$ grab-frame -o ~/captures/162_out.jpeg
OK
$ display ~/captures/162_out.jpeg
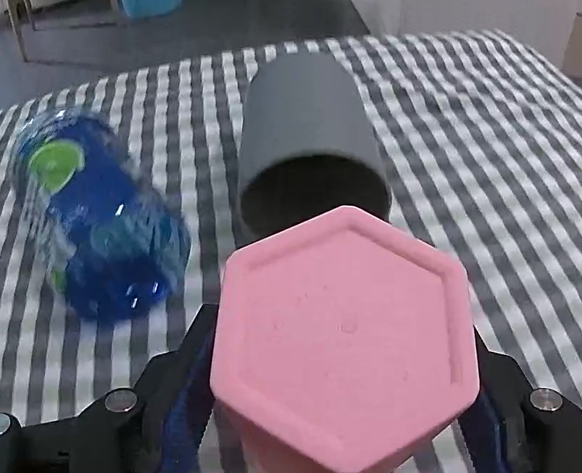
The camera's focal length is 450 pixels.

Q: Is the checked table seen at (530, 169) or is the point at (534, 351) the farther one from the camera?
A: The checked table seen at (530, 169)
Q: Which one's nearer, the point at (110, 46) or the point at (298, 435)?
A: The point at (298, 435)
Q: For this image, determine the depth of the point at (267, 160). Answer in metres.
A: 0.181 m
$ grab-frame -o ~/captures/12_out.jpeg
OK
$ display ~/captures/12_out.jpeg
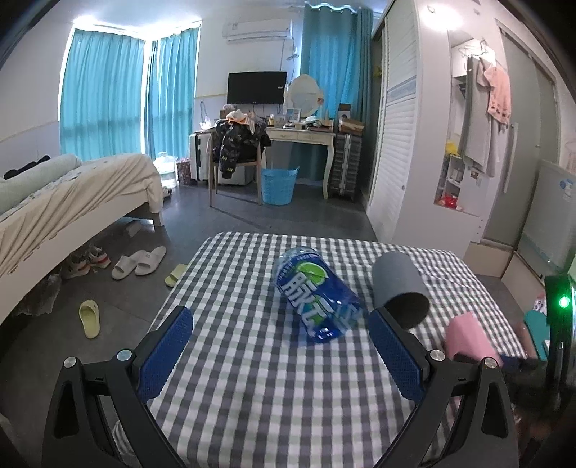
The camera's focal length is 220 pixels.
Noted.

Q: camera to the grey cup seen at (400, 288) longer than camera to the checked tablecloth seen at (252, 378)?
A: Yes
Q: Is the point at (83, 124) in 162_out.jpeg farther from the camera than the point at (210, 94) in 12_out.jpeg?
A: No
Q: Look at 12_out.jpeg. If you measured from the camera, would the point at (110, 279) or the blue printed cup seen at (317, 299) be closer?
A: The blue printed cup seen at (317, 299)
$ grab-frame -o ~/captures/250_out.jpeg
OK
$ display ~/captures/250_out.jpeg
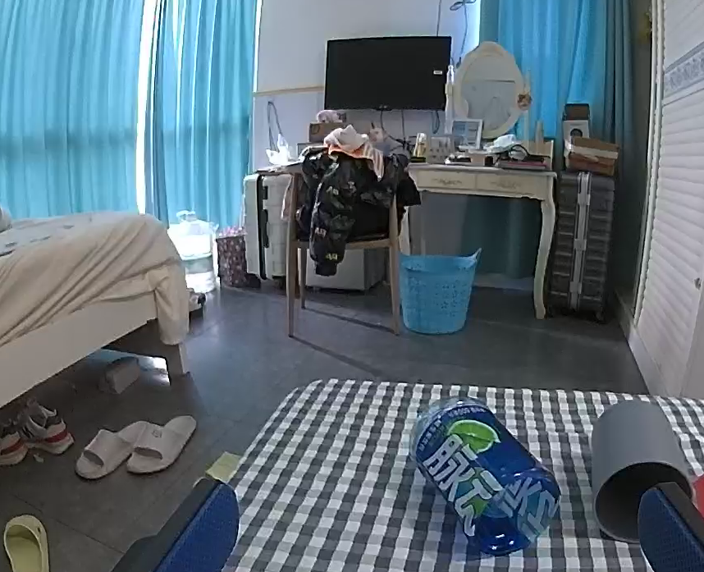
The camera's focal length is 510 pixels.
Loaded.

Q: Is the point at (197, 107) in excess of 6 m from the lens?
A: No
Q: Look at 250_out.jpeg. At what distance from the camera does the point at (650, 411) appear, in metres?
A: 0.325 m
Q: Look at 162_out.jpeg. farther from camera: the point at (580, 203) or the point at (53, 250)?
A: The point at (580, 203)
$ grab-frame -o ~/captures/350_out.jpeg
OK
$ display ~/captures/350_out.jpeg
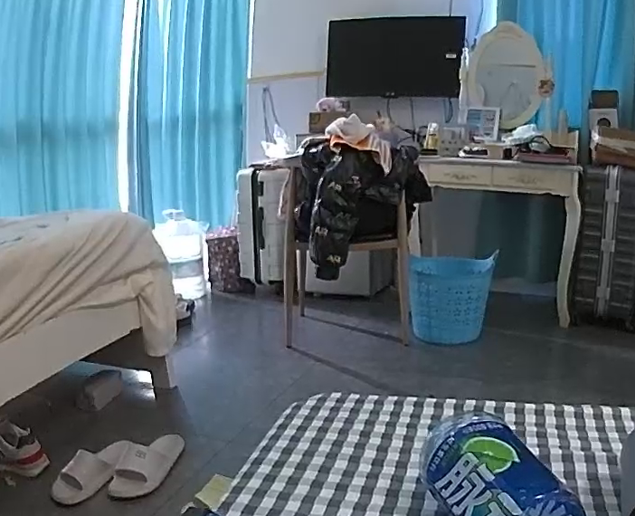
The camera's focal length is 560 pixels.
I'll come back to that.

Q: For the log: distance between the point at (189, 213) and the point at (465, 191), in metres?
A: 1.841 m
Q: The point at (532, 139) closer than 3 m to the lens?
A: Yes
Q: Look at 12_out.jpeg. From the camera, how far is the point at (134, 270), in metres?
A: 1.071 m
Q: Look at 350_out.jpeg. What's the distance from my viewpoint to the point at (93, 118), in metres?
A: 3.380 m
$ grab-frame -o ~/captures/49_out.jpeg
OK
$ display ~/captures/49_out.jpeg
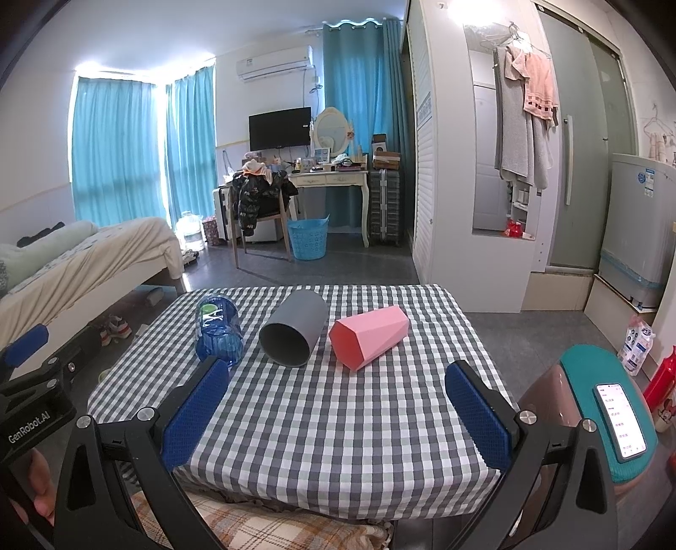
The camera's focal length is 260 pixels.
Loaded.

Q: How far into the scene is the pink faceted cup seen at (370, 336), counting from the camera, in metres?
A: 0.305 m
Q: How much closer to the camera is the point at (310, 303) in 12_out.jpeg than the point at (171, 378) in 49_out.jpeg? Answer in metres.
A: 0.074 m
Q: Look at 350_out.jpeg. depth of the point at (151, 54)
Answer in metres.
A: 3.594 m
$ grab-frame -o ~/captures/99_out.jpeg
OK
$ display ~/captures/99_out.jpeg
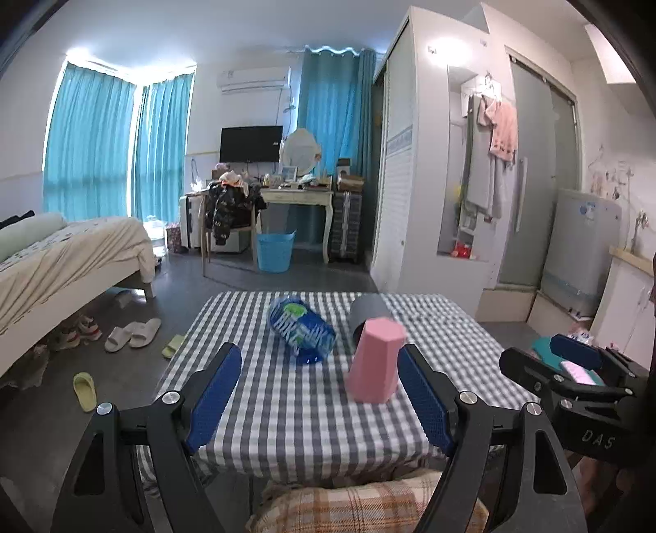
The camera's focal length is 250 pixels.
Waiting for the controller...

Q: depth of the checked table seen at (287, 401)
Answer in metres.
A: 0.281 m
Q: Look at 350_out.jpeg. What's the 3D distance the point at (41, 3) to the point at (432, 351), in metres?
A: 3.012 m
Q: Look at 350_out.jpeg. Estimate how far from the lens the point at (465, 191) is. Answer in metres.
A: 2.702 m
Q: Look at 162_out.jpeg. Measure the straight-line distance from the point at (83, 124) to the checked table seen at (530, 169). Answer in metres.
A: 0.272 m
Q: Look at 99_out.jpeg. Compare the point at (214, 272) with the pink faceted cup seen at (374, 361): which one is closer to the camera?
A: The pink faceted cup seen at (374, 361)
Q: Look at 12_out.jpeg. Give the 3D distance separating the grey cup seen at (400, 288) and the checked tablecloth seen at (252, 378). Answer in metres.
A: 0.187 m
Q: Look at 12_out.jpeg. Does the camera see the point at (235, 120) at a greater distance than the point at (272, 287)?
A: Yes
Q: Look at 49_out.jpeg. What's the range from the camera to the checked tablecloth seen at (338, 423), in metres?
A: 0.245 m
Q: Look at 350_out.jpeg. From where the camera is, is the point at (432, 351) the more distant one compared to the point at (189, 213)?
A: No
